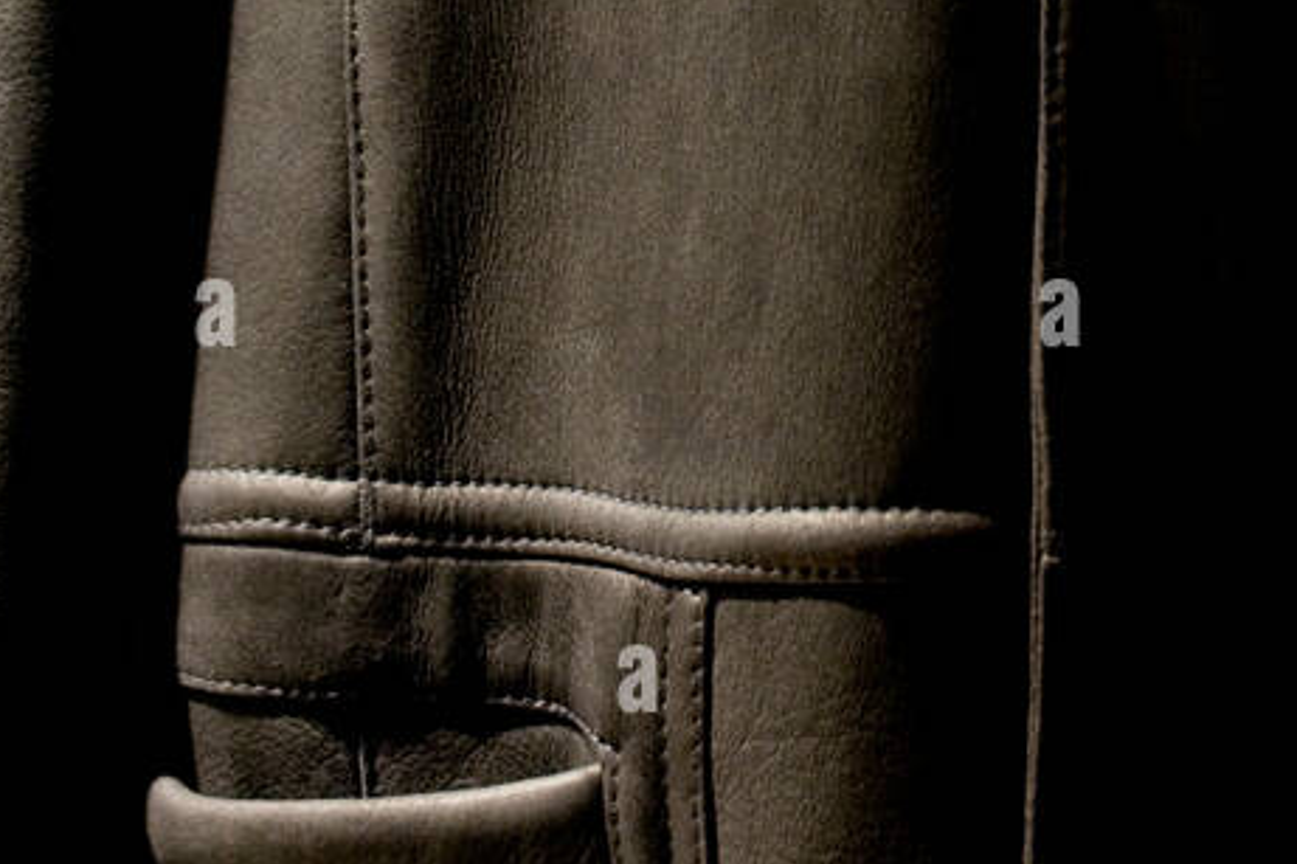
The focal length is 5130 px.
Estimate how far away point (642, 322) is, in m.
1.174
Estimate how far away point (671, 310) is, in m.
1.169
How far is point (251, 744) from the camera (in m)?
1.217
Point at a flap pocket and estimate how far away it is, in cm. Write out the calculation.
Location: (389, 859)
Edges: (158, 862), (611, 851)
Span in the image = sqrt((611 - 158)^2 + (862 - 851)^2) = 453 px
Real span: about 10.5 cm
Depth = focal length * real span / span in the image = 5130 * 10.5 / 453 = 118.9 cm
